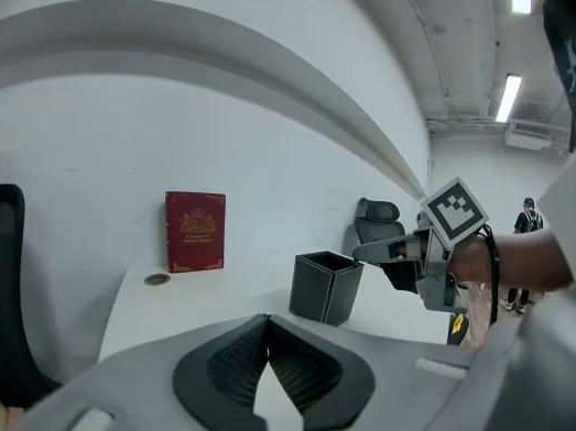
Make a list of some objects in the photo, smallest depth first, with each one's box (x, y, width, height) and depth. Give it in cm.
1. dark red book: [165, 191, 61, 82]; 42.5 cm
2. black office chair: [355, 198, 50, 46]; 100.8 cm

